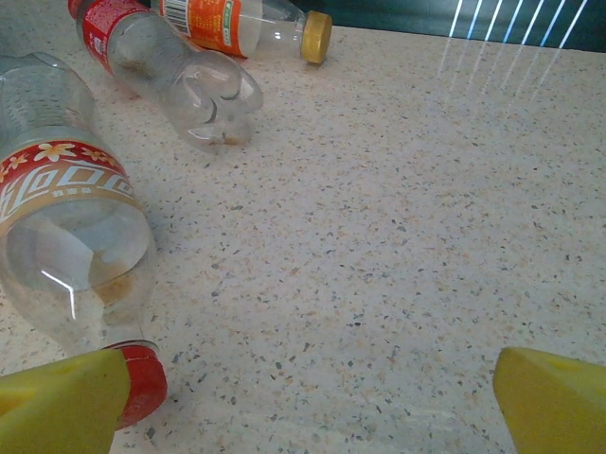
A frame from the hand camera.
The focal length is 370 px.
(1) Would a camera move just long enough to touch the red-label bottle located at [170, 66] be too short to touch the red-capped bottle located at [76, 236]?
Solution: No
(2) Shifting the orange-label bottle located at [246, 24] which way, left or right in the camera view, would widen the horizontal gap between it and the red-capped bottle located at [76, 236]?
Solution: Right
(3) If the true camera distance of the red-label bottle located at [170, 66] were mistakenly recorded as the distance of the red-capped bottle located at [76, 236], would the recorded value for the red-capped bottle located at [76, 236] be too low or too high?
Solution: Too high
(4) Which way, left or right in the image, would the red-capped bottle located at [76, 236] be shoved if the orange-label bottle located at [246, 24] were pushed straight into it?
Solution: Left
